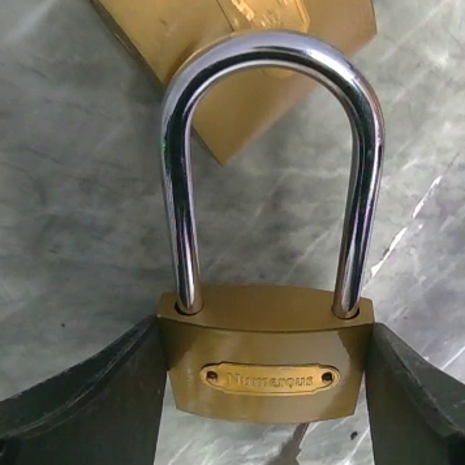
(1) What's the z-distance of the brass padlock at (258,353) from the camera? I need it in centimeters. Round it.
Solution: 13
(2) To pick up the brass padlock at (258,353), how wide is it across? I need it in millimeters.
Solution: 46
